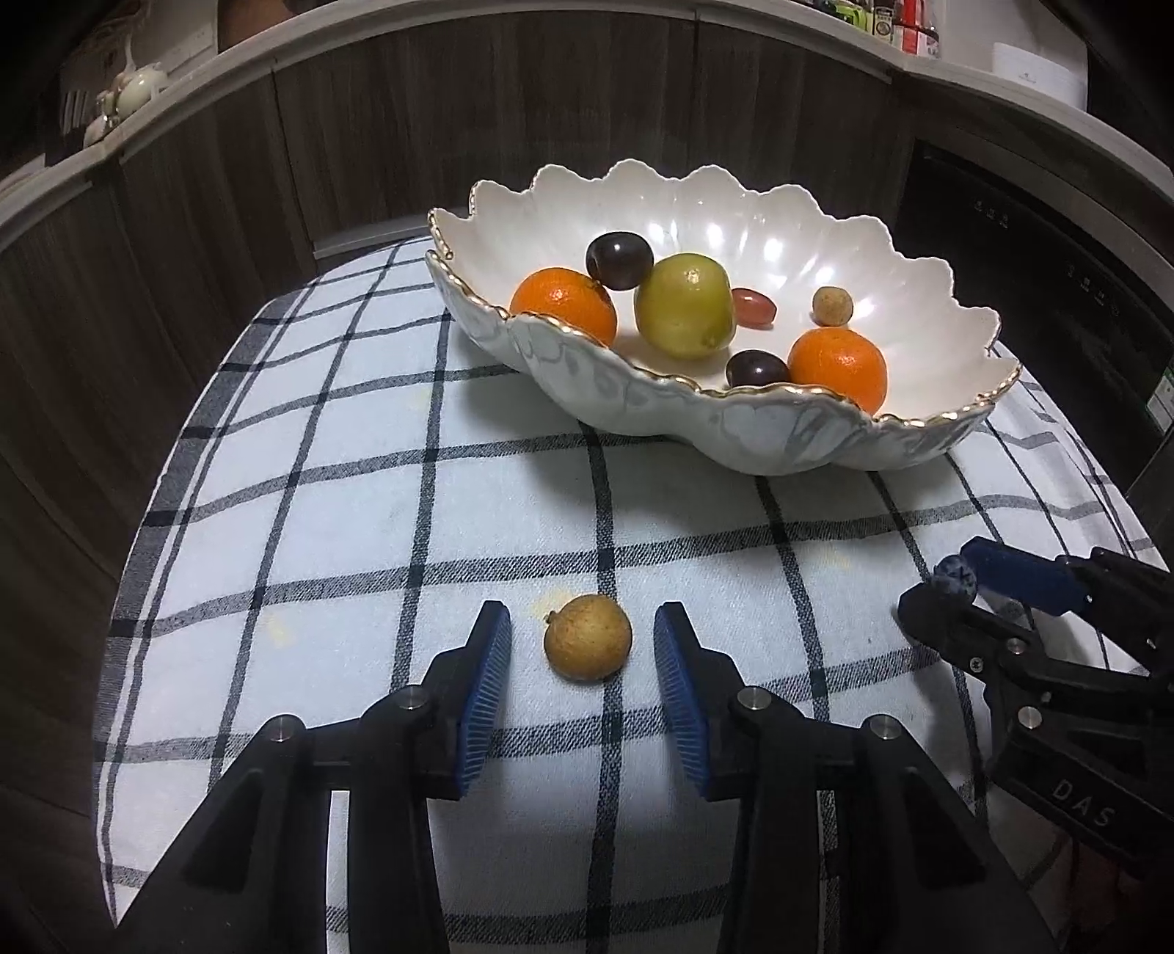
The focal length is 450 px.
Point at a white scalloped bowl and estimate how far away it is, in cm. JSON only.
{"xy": [772, 240], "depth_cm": 25.7}
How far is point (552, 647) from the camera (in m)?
0.108
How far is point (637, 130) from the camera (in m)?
0.479
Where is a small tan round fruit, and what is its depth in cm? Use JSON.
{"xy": [588, 634], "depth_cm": 10.7}
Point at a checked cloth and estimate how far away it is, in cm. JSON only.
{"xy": [360, 478], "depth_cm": 15.8}
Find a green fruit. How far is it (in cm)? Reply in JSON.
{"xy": [682, 303], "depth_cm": 16.5}
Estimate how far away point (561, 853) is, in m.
0.085
